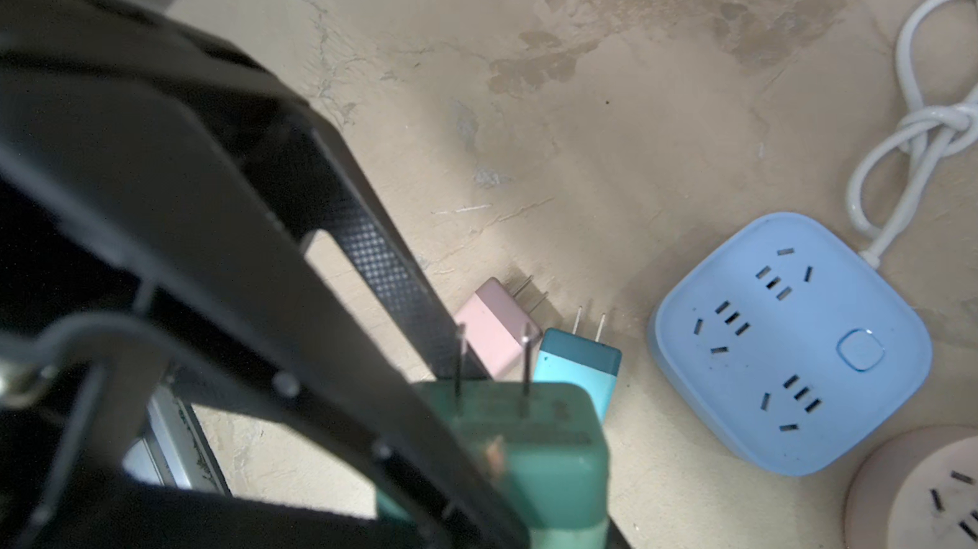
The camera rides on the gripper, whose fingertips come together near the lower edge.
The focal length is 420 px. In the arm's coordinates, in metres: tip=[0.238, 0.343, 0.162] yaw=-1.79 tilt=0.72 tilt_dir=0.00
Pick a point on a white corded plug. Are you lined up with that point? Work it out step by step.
White corded plug: at (960, 122)
Spot straight below the gripper: (536, 462)
Gap right in the picture ≈ 0.211 m
Gap up in the picture ≈ 0.153 m
Picture right, in the arm's axes = (cos(yaw), sin(yaw)) = (cos(-1.79), sin(-1.79)) = (-0.217, -0.976)
Picture up, in the arm's axes = (-sin(yaw), cos(yaw)) = (0.976, -0.217)
Move = gap right · picture right + gap up · picture up = 0.211 · (-0.217, -0.976) + 0.153 · (0.976, -0.217) = (0.104, -0.239) m
New position = tip + move = (0.238, 0.343) + (0.104, -0.239) = (0.342, 0.104) m
Length of the move = √(0.104² + (-0.239)²) = 0.261 m
Lined up (within 0.02 m)? 0.261 ≥ 0.02, so no
